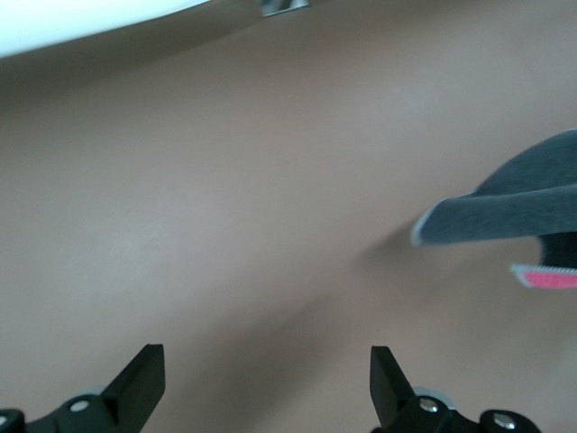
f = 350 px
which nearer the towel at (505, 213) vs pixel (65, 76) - The towel at (505, 213)
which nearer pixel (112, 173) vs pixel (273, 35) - Pixel (112, 173)
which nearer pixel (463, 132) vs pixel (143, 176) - Pixel (143, 176)
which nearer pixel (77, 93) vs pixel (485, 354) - Pixel (77, 93)
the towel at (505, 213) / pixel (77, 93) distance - 470 mm
